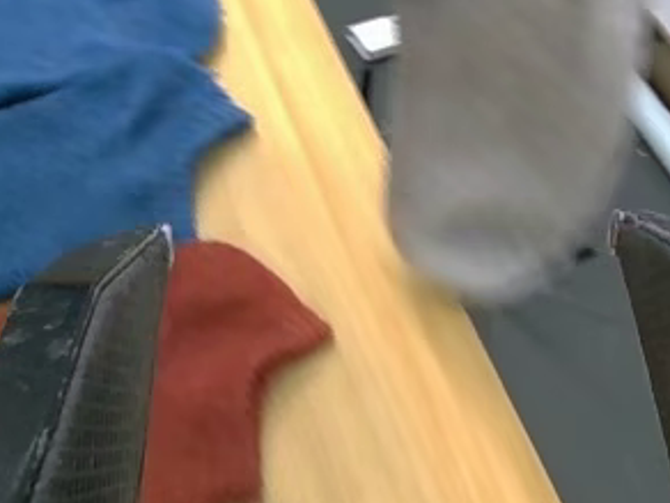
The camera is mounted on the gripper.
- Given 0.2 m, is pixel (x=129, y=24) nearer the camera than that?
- no
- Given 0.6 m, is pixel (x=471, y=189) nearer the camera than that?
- yes
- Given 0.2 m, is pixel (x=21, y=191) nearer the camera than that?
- no
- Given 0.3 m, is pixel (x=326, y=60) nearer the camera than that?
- no
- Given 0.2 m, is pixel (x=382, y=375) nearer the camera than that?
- no
